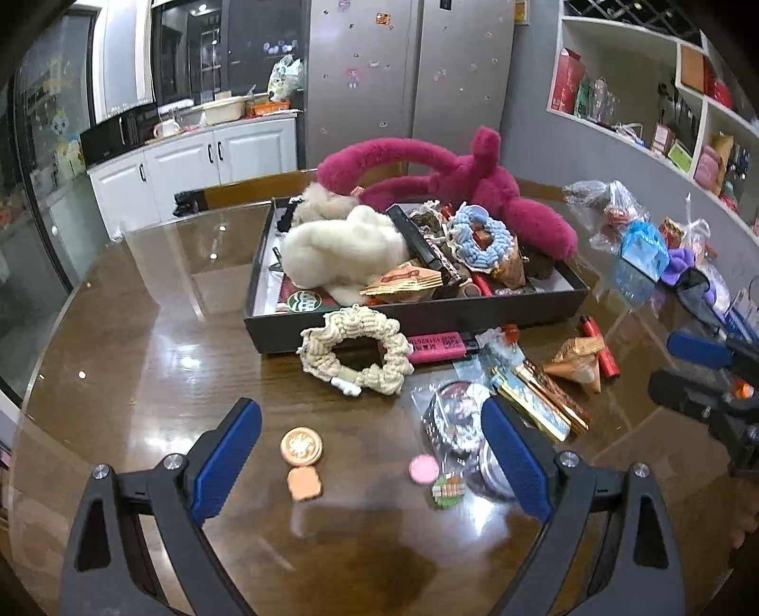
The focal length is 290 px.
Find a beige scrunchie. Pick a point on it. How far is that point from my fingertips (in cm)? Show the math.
Where the fingertips would meet: at (371, 393), depth ~ 13.1 cm
Beige scrunchie: at (354, 321), depth ~ 17.9 cm
Forward = object depth - fingertip depth = 17.9 - 13.1 = 4.8 cm
Right of the fingertips ~ -1.0 cm
Down from the fingertips ~ -3.2 cm
Straight-line distance = sqrt(forward**2 + right**2 + down**2) = sqrt(4.8**2 + (-1.0)**2 + (-3.2)**2) = 5.9 cm
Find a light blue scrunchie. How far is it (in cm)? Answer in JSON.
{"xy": [470, 253], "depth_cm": 22.8}
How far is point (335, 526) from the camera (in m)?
0.13
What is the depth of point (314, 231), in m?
0.20
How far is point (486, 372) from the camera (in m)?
0.22
